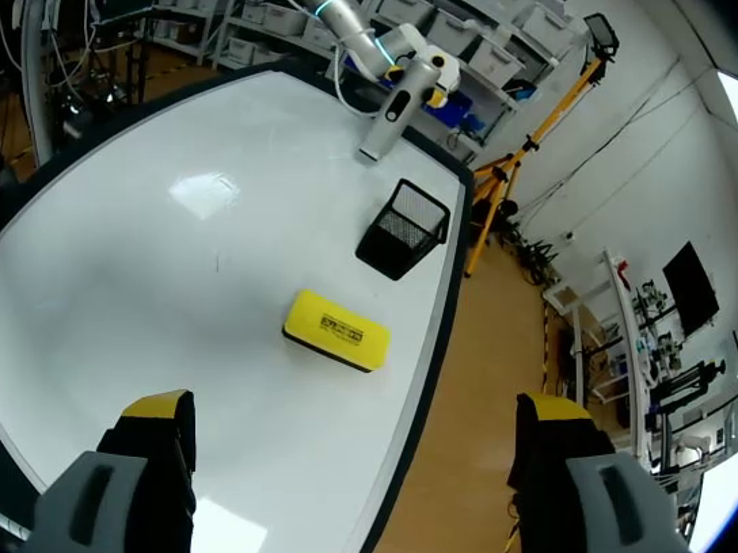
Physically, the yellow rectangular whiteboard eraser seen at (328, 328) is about 10.8 centimeters in length.
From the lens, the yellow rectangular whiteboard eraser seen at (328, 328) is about 28.0 centimeters away.
